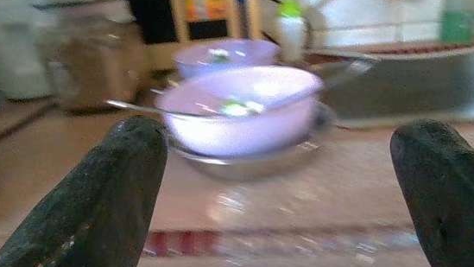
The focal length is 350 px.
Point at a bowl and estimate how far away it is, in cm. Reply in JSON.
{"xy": [245, 53], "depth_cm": 53.3}
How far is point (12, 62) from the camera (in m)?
0.553
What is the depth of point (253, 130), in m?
0.275
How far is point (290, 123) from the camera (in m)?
0.288
